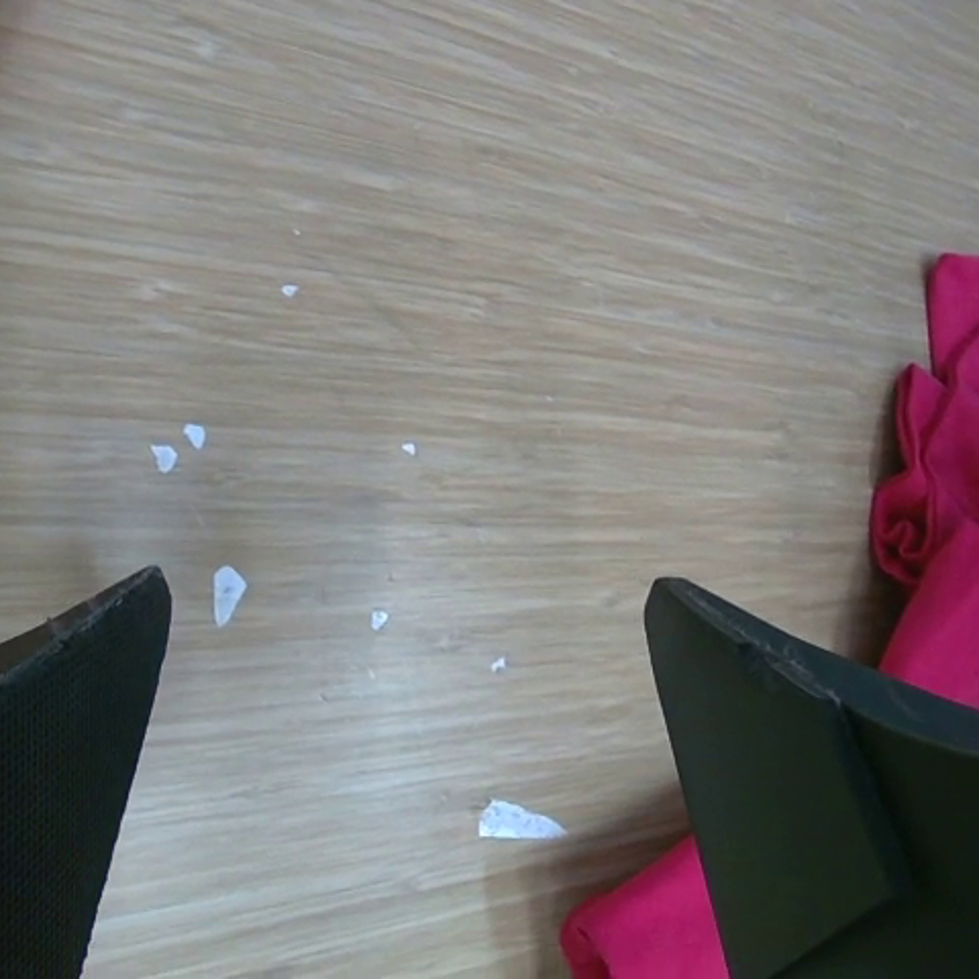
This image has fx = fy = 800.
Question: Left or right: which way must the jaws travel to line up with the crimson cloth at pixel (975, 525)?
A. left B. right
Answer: B

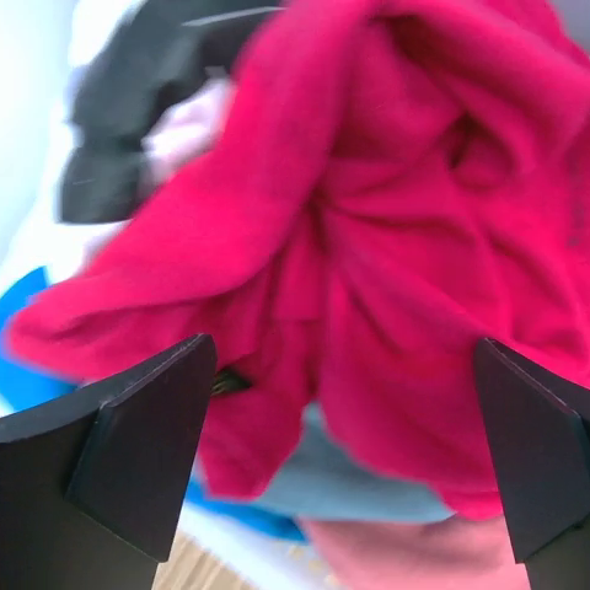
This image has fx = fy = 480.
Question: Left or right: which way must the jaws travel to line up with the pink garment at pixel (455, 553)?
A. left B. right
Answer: B

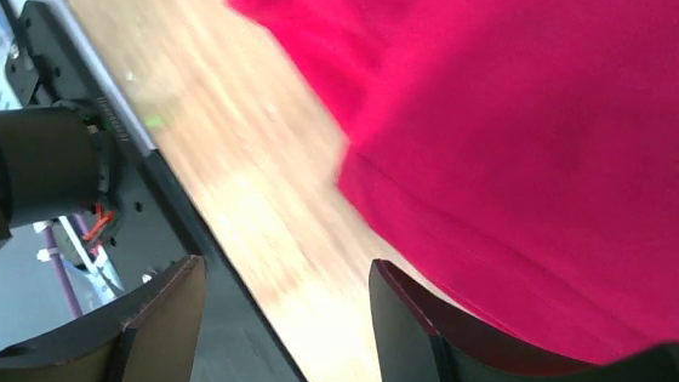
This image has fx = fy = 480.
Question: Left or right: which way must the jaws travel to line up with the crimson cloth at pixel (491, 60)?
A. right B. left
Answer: A

